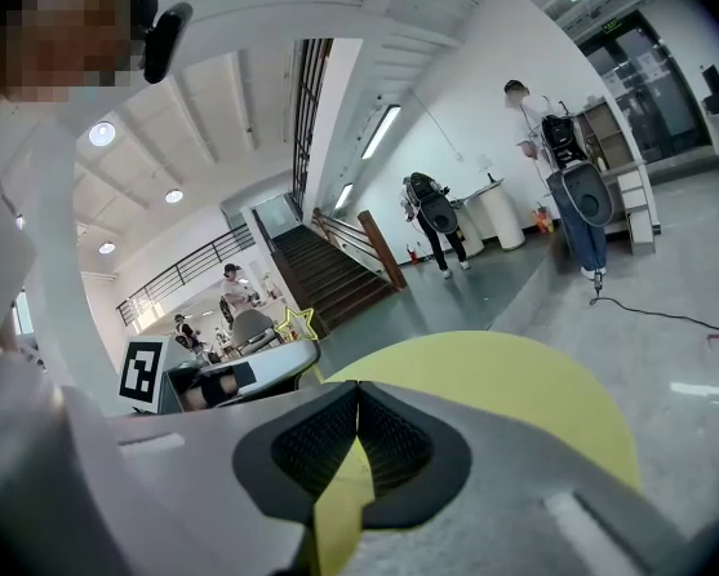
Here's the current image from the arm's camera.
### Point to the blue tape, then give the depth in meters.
Blue tape not found

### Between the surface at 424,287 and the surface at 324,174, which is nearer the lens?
surface at 424,287

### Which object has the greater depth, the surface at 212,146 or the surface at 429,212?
surface at 212,146

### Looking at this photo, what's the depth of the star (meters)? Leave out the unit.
2.49

